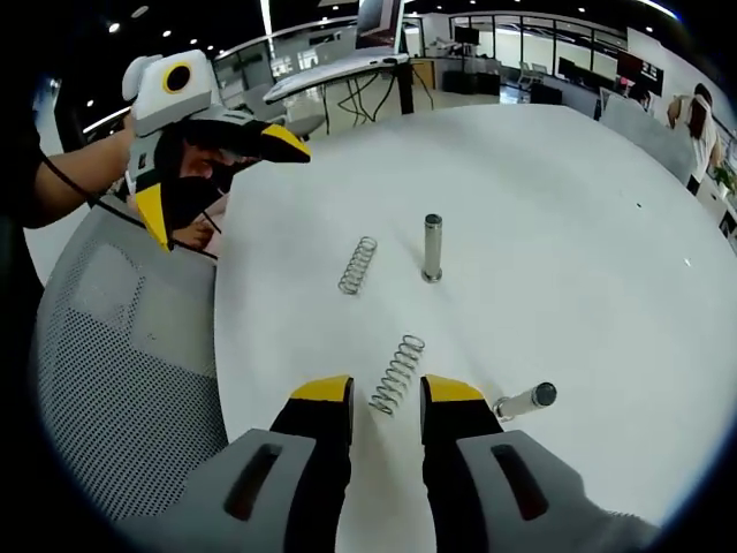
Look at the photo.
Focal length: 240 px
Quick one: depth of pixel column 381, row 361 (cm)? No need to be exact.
15 cm from the camera.
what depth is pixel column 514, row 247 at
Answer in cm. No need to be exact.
20 cm.
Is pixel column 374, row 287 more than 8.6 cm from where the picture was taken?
yes
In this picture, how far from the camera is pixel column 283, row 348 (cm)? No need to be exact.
17 cm from the camera.
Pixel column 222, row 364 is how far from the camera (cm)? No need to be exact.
Depth: 16 cm.
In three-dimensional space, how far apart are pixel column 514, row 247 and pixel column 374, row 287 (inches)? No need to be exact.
roughly 5 in
